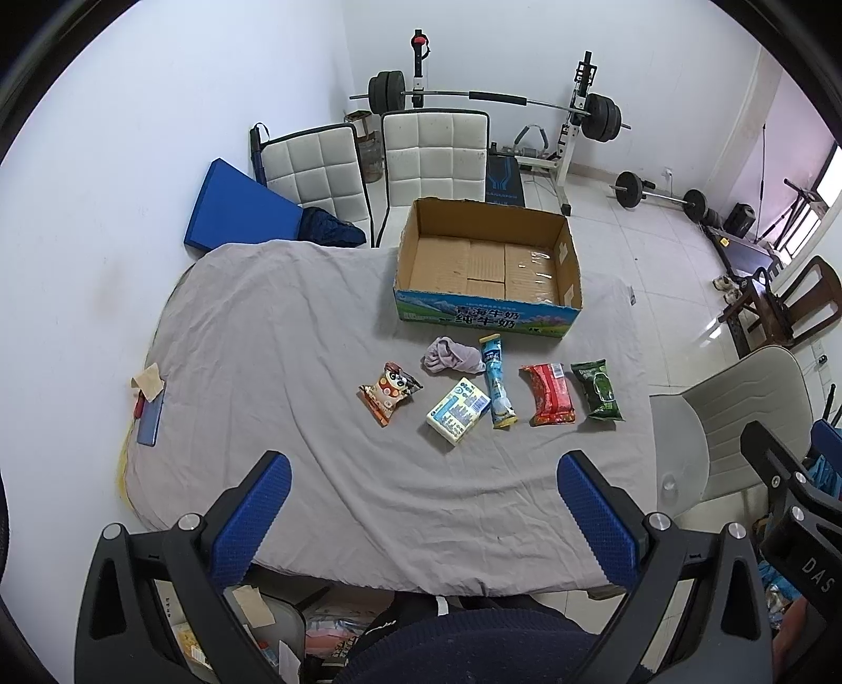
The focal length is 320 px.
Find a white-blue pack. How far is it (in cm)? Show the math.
Position in the image: (458, 411)
Opposite edges: (438, 432), (479, 388)
Size in pixels = √((479 - 438)² + (432 - 388)²) = 60 px
Actual size ≈ 9.2 cm
Distance = focal length · actual size / size in pixels = 320 · 9.2 / 60 = 49.1 cm
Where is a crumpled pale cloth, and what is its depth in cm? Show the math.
Position in the image: (452, 355)
Opposite edges: (424, 354), (481, 356)
Size in pixels = √((481 - 424)² + (356 - 354)²) = 57 px
Actual size ≈ 9.5 cm
Distance = focal length · actual size / size in pixels = 320 · 9.5 / 57 = 53.3 cm
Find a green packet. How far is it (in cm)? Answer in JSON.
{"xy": [597, 389], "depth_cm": 48.1}
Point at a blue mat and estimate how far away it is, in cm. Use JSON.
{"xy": [231, 210], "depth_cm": 74.4}
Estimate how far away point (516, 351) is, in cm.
56.2
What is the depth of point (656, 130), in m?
1.429
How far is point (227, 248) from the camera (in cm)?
68.3
